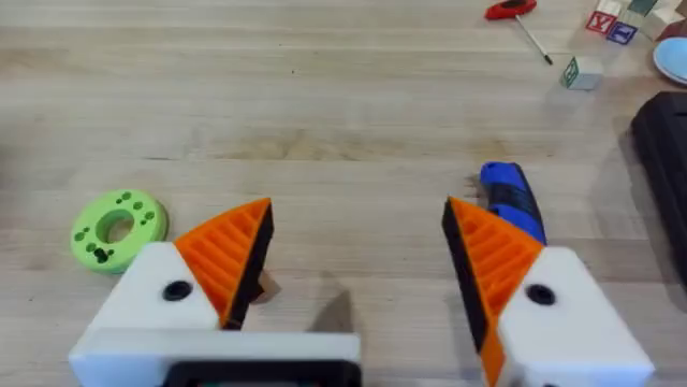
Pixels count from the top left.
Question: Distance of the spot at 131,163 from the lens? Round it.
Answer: About 18 inches

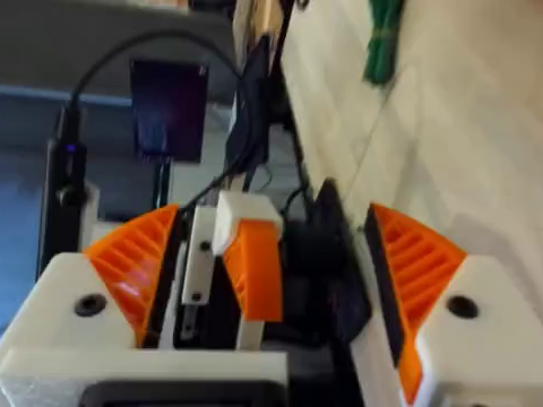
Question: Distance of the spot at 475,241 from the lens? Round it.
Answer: About 12 inches

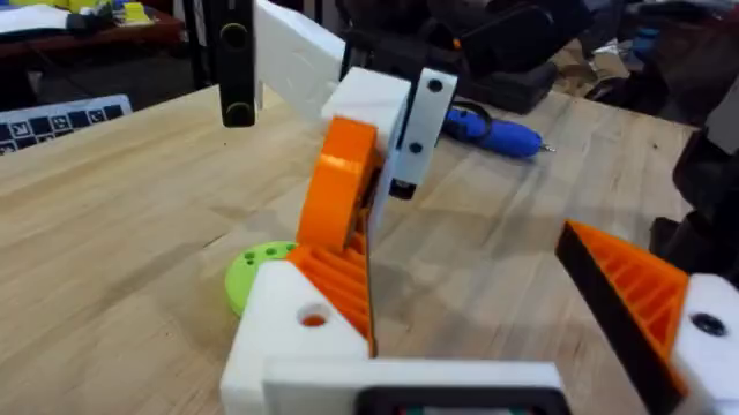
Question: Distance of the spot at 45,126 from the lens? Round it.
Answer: About 52 inches

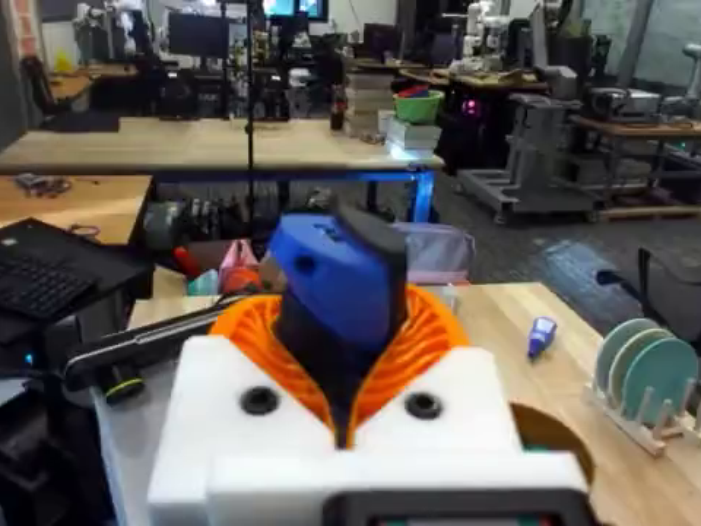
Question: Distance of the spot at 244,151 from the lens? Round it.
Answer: About 83 inches

